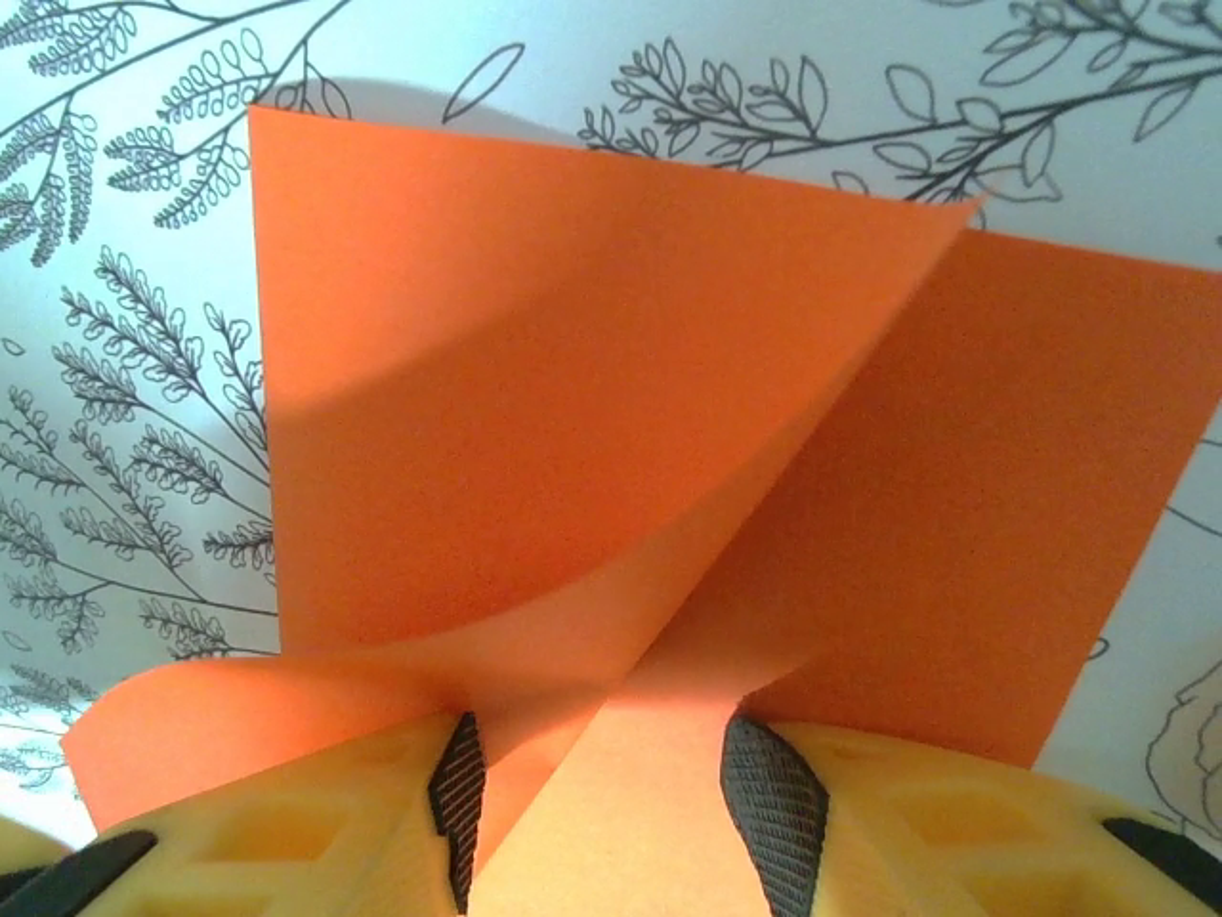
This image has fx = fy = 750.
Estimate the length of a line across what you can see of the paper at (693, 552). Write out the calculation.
True size ≈ 9.6 cm
Endpoints: (272, 458), (1092, 642)
Apparent size = sqrt((1092 - 272)^2 + (642 - 458)^2) = 840 px
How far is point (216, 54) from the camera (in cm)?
8.1
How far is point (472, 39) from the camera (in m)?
0.07
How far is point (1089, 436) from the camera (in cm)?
6.3
